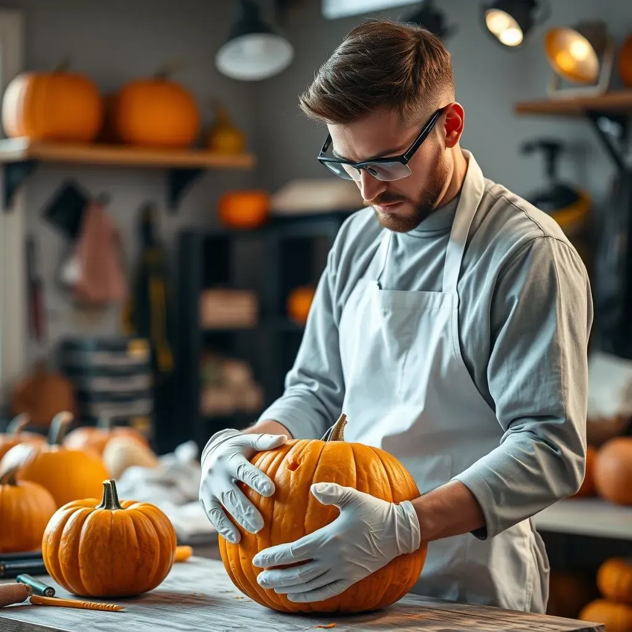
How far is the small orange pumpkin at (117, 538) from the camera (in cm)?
162.8
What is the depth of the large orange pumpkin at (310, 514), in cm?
149.7
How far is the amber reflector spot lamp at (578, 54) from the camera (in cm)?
379.5
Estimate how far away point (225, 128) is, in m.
5.24
